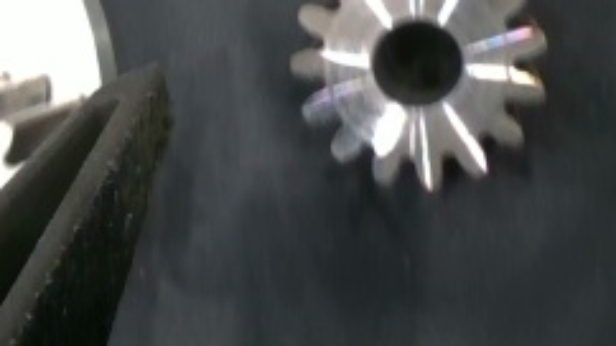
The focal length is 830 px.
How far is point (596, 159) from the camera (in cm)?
16.2
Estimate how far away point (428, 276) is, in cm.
17.0
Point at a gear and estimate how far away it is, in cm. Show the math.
Location: (421, 54)
Edge pixels: (325, 86), (536, 28)
Size in the image = √((536 − 325)² + (86 − 28)²) = 219 px
Actual size ≈ 3.6 cm
Distance from the camera = focal length × actual size ÷ size in the image = 830 × 3.6 ÷ 219 = 13.6 cm
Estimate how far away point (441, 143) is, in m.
0.14
